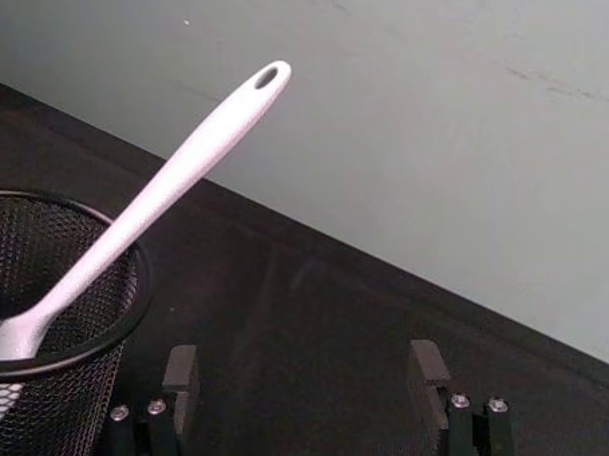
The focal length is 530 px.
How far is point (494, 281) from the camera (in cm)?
74.6
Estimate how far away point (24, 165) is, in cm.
39.3
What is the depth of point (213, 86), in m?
0.77
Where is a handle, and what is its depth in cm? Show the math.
Pixel: (236, 115)
Endpoints: (32, 318), (287, 64)
Size in the image = √((287 - 32)² + (318 - 64)²) = 360 px
True size ≈ 13.4 cm
Distance from the camera = focal length × true size / size in the image = 530 × 13.4 / 360 = 19.7 cm
